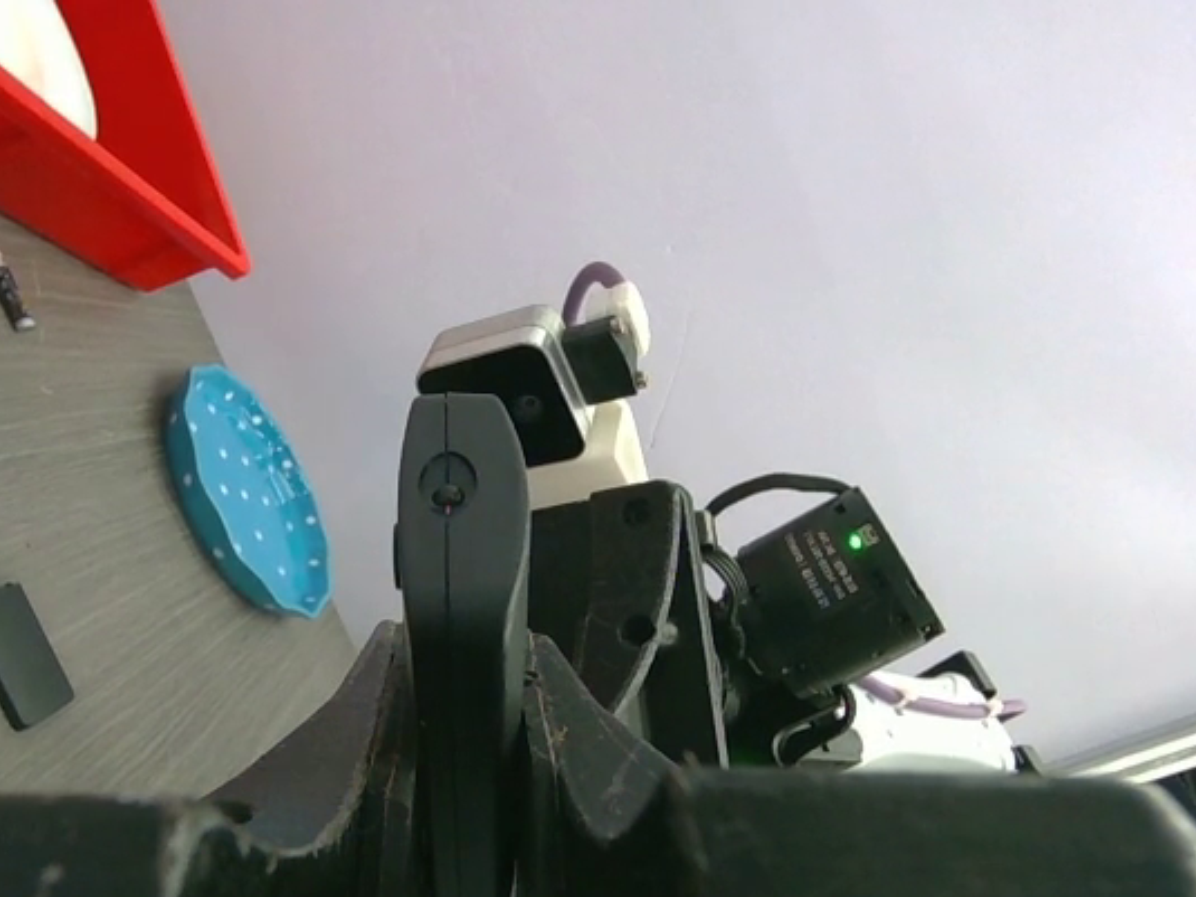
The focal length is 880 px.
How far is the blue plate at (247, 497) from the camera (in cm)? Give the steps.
True size ≈ 18.3 cm
Edge pixels: (188, 373), (298, 613)
Apparent size = √((298 − 188)² + (613 − 373)²) = 264 px
Depth = focal length × true size ÷ apparent size = 880 × 18.3 ÷ 264 = 61.0 cm
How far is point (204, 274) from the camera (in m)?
0.75
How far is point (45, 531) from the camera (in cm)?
41.5
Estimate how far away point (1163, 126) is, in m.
0.69
